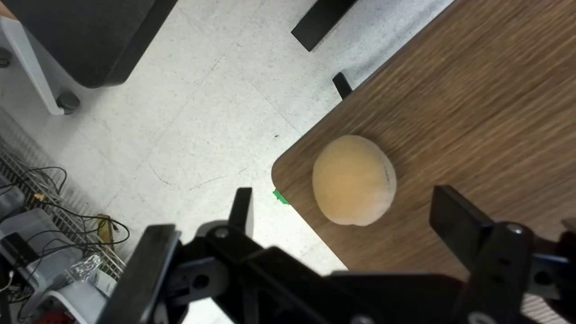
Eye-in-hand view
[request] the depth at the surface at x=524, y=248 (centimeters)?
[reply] 9.7cm or so.
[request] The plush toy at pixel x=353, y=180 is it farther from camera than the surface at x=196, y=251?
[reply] Yes.
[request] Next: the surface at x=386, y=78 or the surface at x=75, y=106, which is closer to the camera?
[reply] The surface at x=386, y=78 is in front.
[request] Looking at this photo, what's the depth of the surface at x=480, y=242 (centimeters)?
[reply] Its depth is about 11.7cm.
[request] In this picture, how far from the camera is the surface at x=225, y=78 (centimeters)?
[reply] Roughly 101.3cm from the viewpoint.
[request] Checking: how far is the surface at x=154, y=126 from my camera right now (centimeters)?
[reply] Roughly 114.4cm.
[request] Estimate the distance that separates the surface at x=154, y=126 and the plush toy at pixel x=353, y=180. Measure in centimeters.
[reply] 109.5cm
